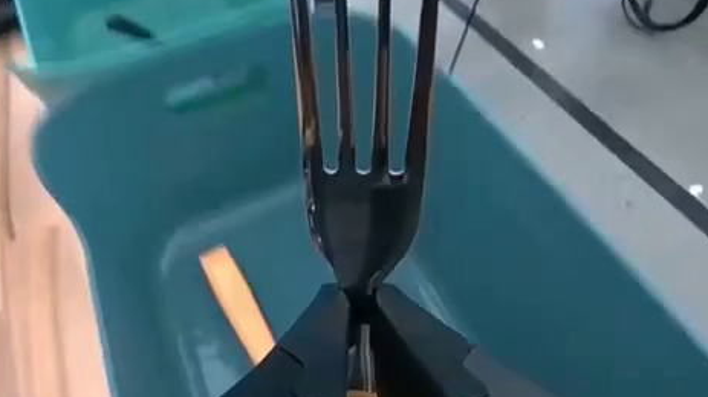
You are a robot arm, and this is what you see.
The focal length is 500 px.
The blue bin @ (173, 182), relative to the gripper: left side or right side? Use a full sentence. Relative to the gripper, the blue bin @ (173, 182) is on the left.
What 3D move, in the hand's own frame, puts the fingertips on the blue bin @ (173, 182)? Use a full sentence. Measured from the fingertips in the gripper frame, the blue bin @ (173, 182) lies 0.095 m to the left, 0.029 m down and 0.186 m forward.
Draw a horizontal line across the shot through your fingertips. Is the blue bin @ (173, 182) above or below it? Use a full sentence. The blue bin @ (173, 182) appears above the fingertips in the shot.
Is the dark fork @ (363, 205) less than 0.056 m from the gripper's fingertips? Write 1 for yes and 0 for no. 1
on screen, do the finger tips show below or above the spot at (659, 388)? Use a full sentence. The finger tips appear above the spot at (659, 388) in the camera image.
